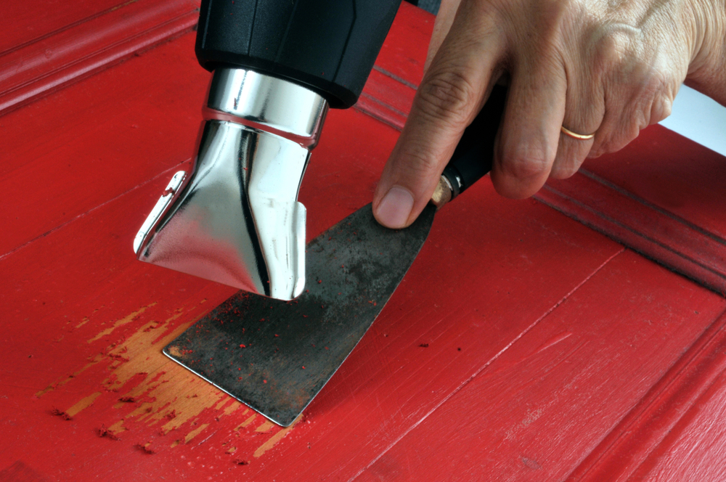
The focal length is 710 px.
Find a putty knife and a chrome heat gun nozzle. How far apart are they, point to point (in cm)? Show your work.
Putty knife: pixel (329, 298), depth ≈ 29.2 cm
Chrome heat gun nozzle: pixel (240, 188), depth ≈ 22.3 cm
Difference across the image ≈ 4.7 cm
Depth difference = 29.2 − 22.3 = 6.9 cm
Distance = √(difference across the image² + depth difference²) = √(4.7² + 6.9²) = 8.3 cm
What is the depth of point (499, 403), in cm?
27.3
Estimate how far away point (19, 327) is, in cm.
26.4
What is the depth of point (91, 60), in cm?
37.5
